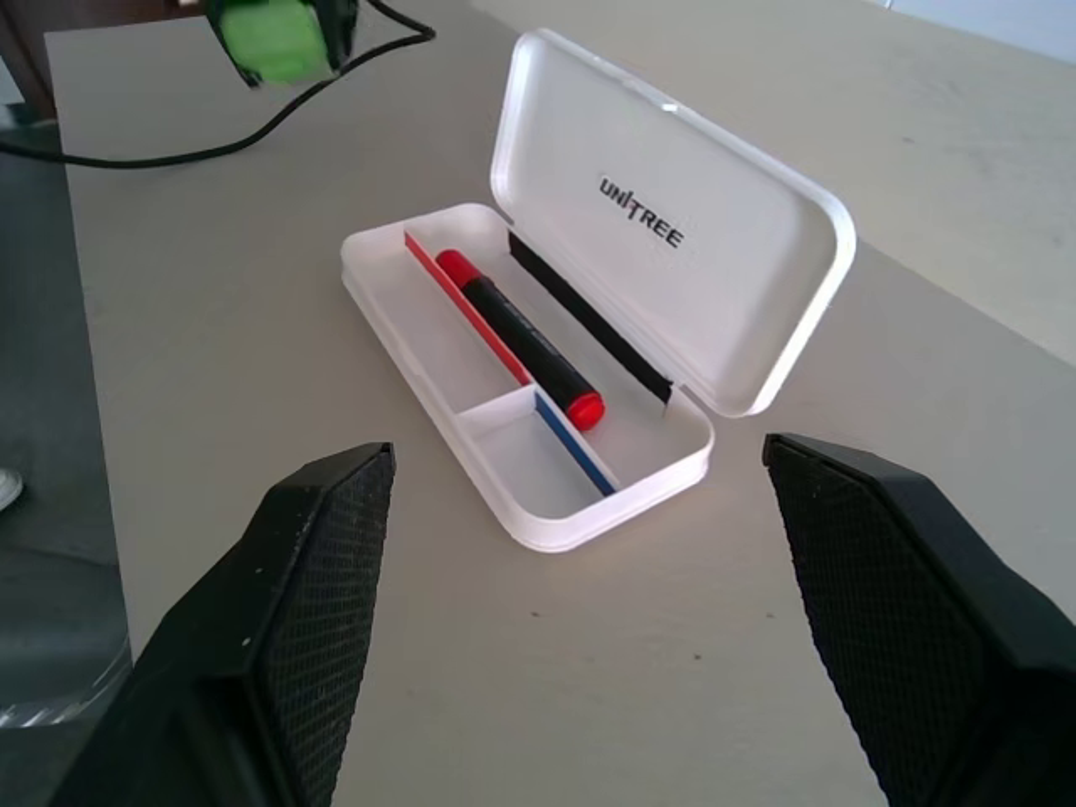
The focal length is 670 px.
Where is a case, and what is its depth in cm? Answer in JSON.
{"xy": [708, 253], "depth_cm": 24.3}
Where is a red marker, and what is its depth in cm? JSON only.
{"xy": [569, 390], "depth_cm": 25.8}
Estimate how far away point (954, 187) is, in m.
0.412
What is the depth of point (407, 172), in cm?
40.6
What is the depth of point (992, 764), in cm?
5.9
